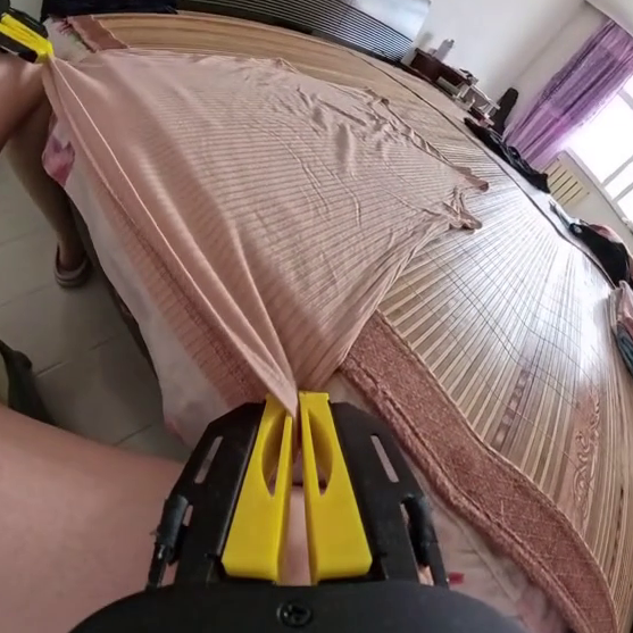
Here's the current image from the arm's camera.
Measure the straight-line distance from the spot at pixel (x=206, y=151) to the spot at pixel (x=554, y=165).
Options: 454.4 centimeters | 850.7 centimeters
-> 454.4 centimeters
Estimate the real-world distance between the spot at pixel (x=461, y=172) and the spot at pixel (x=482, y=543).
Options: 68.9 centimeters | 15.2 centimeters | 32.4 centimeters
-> 68.9 centimeters
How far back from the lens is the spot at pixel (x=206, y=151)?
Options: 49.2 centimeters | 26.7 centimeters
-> 26.7 centimeters
